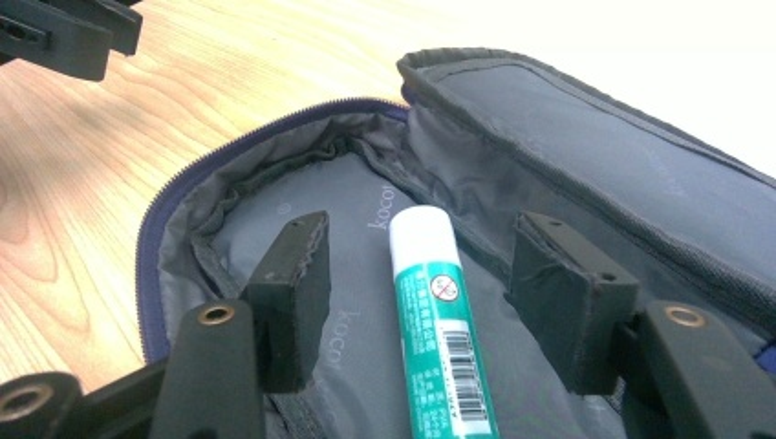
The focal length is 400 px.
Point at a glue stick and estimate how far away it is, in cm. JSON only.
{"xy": [451, 406], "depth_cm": 11.0}
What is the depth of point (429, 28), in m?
0.296
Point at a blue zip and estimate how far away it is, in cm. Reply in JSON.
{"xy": [198, 171], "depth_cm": 16.4}
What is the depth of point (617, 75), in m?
0.241
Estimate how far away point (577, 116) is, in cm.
18.5
